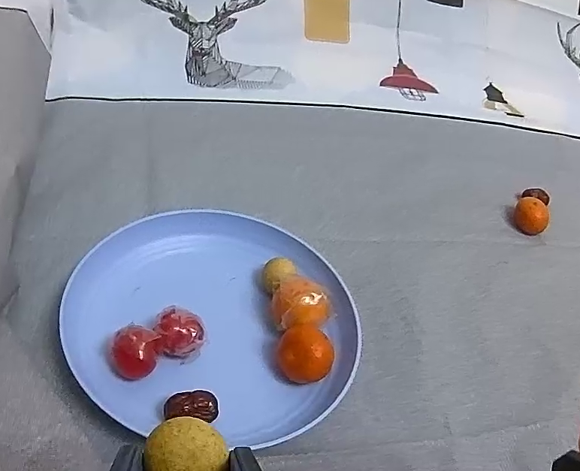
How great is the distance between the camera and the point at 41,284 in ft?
1.238

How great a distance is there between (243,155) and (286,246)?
0.147m

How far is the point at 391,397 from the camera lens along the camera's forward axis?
369 millimetres

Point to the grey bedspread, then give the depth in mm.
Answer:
(467,333), 425 mm

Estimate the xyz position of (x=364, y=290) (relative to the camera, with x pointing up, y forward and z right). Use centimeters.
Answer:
(-4.2, 43.8, 5.9)

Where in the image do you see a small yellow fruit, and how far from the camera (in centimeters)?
(278, 273), 40.2 centimeters

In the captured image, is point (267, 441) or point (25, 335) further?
point (25, 335)

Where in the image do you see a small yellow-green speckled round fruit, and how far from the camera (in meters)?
[186,462], 0.127 meters

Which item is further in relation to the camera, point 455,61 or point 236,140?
point 455,61

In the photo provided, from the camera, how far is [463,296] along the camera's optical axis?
0.454m

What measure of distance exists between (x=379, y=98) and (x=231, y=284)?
0.361 metres

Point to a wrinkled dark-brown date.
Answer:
(192, 406)

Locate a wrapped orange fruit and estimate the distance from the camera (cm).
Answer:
[300, 303], 37.4 cm

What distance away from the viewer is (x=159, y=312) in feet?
1.234

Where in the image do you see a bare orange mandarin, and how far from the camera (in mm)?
[305, 354], 350 mm

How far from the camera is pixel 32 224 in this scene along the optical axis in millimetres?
421

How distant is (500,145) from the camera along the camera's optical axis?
2.115ft

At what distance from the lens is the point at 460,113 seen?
2.234ft

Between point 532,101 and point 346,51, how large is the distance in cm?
28.1

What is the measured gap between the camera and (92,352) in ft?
1.101

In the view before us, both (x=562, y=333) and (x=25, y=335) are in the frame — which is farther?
(x=562, y=333)

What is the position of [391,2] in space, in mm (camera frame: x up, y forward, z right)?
(312, 696, 144)

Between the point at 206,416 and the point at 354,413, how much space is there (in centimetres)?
10.1
